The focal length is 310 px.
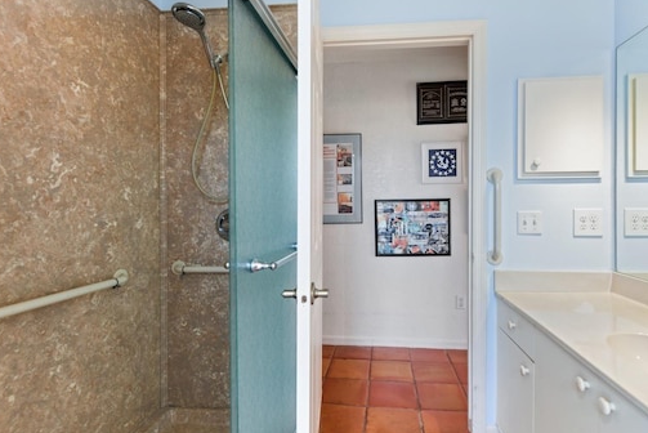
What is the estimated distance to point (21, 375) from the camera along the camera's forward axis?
1.21m

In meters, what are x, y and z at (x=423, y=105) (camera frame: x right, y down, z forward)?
(0.85, -0.94, 2.50)

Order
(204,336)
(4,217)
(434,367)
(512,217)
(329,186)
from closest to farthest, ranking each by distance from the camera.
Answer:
(4,217), (512,217), (204,336), (434,367), (329,186)

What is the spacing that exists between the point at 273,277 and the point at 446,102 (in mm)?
2069

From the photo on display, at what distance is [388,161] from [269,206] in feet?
5.30

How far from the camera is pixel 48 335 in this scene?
4.26ft

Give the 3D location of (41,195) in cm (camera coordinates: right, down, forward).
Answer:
(-102, -9, 126)

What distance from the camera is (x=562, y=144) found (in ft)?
4.61

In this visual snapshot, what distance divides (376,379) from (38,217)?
2.04 meters

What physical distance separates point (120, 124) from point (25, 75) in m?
0.40

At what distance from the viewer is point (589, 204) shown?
1427 millimetres

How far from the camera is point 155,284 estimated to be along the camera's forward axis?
5.86ft

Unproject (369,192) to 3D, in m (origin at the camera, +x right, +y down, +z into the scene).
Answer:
(0.41, -0.22, 2.68)

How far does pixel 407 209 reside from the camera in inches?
103

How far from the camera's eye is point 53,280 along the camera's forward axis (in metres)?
1.31

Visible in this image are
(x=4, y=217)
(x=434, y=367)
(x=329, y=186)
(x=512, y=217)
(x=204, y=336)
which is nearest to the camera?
(x=4, y=217)

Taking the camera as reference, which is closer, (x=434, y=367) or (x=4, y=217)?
(x=4, y=217)

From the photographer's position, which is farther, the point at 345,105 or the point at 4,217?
the point at 345,105

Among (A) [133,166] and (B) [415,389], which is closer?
(A) [133,166]

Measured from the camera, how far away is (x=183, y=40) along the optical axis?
5.63ft

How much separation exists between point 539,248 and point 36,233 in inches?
83.8

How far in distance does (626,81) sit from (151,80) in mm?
2358

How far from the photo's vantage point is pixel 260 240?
1.18 metres
